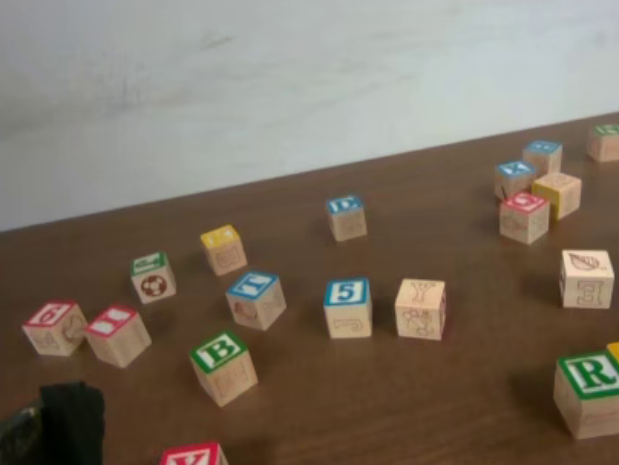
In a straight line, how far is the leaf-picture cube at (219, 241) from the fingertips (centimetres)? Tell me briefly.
I'd put it at 36.8 centimeters.

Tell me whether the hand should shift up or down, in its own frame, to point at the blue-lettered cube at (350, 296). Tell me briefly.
Move down.

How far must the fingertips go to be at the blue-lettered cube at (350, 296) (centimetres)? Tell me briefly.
About 25.5 centimeters from the blue-lettered cube at (350, 296).

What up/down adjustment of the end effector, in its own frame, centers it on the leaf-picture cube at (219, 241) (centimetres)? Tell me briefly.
You'd move 13.3 centimeters down.

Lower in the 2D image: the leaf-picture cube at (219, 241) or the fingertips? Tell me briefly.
The fingertips are lower in the 2D image.

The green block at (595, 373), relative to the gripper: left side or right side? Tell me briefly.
Right for the green block at (595, 373).

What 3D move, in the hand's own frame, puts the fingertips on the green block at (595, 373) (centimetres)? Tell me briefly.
It's 13.2 centimeters right, 11.2 centimeters down and 13.2 centimeters forward.

